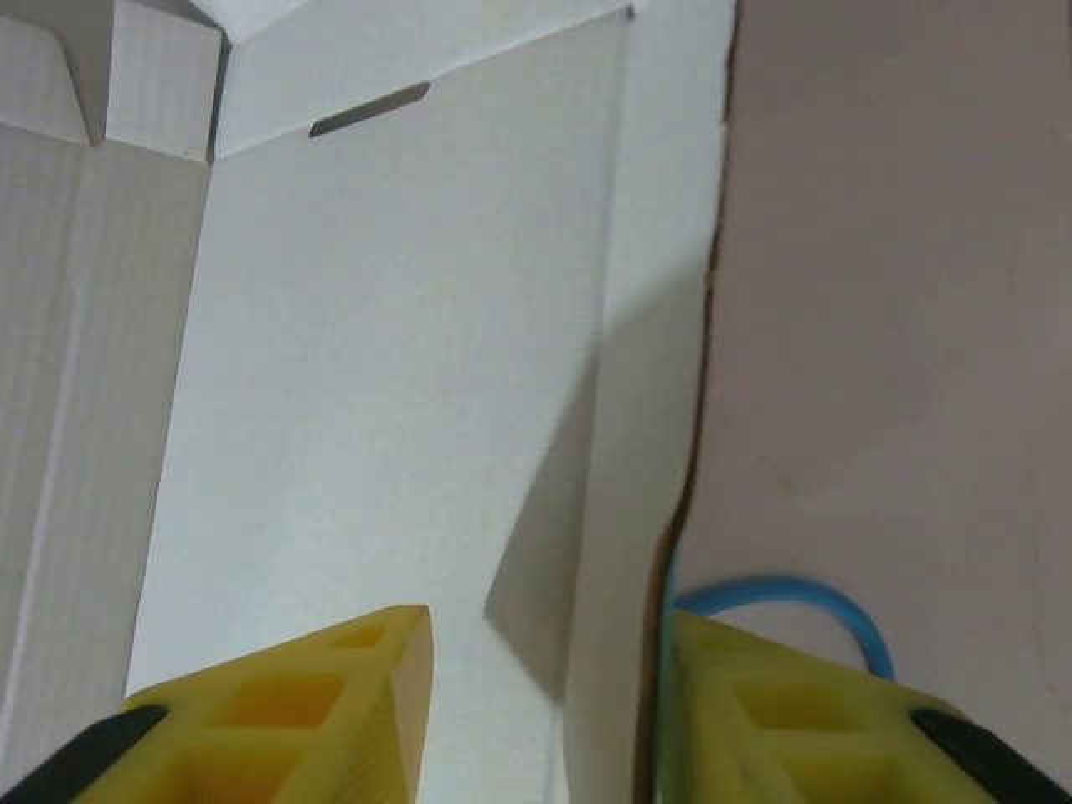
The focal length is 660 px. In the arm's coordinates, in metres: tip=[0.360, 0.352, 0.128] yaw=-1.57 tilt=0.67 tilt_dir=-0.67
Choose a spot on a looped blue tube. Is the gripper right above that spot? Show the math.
Looped blue tube: pixel (727, 595)
Going straight down, the gripper lands at: (373, 530)
Offset right in the image ~ 0.129 m
Offset up in the image ~ -0.031 m
Image right, in the arm's axes = (cos(yaw), sin(yaw)) = (cos(-1.57), sin(-1.57)) = (0.001, -1.000)
Image up, in the arm's axes = (-sin(yaw), cos(yaw)) = (1.000, 0.001)
Move = offset right * image right + offset up * image up = 0.129 * (0.001, -1.000) + (-0.031) * (1.000, 0.001) = (-0.031, -0.129) m
New position = tip + move = (0.360, 0.352) + (-0.031, -0.129) = (0.329, 0.223) m
Distance to move = sqrt((-0.031)**2 + (-0.129)**2) = 0.133 m
Lined up (within 0.02 m)? 0.133 >= 0.02, so no
